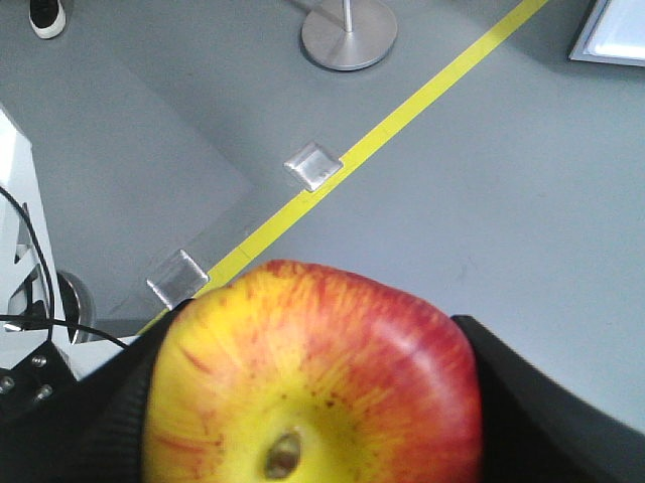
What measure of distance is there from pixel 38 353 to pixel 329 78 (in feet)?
3.79

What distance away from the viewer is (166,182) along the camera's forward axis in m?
1.33

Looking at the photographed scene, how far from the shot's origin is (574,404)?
8.4cm

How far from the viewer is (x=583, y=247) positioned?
1153 mm

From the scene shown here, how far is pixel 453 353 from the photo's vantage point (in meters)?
0.10

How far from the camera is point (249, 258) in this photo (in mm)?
1211

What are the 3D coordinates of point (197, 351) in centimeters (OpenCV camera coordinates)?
(-2.4, 2.4, 9.3)

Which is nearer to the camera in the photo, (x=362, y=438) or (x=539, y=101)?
(x=362, y=438)

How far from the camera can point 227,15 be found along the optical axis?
5.174 ft

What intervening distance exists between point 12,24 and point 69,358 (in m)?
1.63

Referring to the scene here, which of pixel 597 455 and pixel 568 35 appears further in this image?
pixel 568 35

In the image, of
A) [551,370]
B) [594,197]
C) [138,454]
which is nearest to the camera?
[138,454]

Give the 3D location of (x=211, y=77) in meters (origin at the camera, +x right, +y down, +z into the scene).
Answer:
(-0.338, -0.436, 1.473)

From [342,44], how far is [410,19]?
0.24m

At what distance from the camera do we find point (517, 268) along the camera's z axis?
1145mm

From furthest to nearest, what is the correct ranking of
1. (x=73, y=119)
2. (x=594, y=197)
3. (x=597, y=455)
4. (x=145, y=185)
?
1. (x=73, y=119)
2. (x=145, y=185)
3. (x=594, y=197)
4. (x=597, y=455)

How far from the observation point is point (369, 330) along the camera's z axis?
9.6 cm

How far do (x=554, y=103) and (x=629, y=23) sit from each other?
9.42 inches

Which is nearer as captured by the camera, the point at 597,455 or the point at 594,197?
the point at 597,455

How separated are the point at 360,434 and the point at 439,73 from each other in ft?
4.68

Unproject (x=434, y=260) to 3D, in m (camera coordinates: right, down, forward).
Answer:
(0.257, 0.083, 1.170)

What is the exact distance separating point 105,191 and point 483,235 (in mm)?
982

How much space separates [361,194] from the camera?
1260 mm
